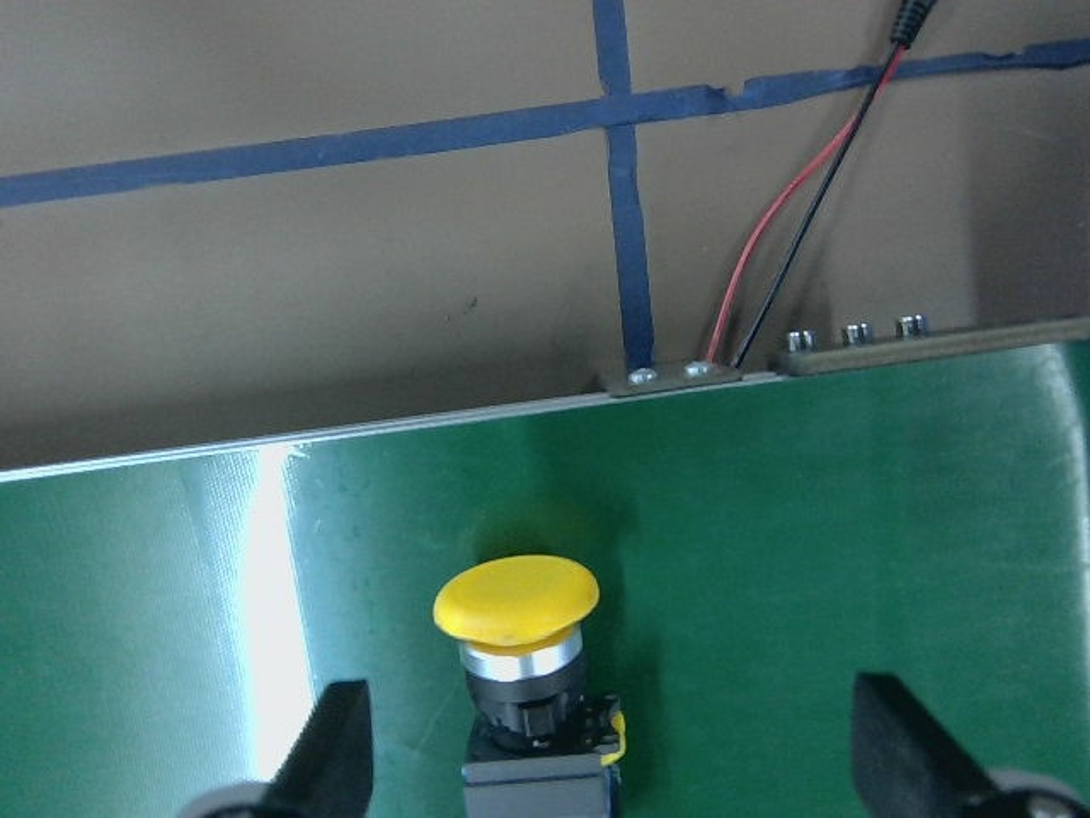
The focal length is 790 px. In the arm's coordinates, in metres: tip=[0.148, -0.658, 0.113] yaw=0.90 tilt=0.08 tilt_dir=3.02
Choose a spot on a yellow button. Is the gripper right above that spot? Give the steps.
Yellow button: pixel (516, 600)
Going straight down, the gripper lands at: (601, 617)
Gap right in the image: about -0.021 m
Gap up in the image: about 0.010 m
Image right, in the arm's axes = (cos(yaw), sin(yaw)) = (cos(0.90), sin(0.90)) = (0.622, 0.783)
Image up, in the arm's axes = (-sin(yaw), cos(yaw)) = (-0.783, 0.622)
Move = gap right * image right + gap up * image up = -0.021 * (0.622, 0.783) + 0.010 * (-0.783, 0.622) = (-0.021, -0.010) m
Target = tip + move = (0.148, -0.658) + (-0.021, -0.010) = (0.127, -0.668) m
Length of the move = sqrt((-0.021)^2 + (-0.010)^2) = 0.023 m
Lined up (within 0.02 m)? 0.023 >= 0.02, so no
